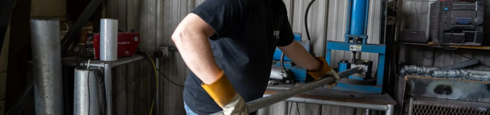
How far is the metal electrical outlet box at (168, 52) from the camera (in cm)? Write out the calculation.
Opposite edges: (159, 49), (177, 49)
Physical size ≈ 13.1 cm
Size in the image = 177 − 159 = 18 px
Focal length ≈ 390 px
Distance from the camera = focal length × physical size / size in the image = 390 × 13.1 / 18 = 283.8 cm
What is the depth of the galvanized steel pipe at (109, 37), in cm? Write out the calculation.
Opposite edges: (109, 18), (108, 61)
Physical size ≈ 24.3 cm
Size in the image = √((109 − 108)² + (61 − 18)²) = 43 px
Distance from the camera = focal length × physical size / size in the image = 390 × 24.3 / 43 = 220.4 cm
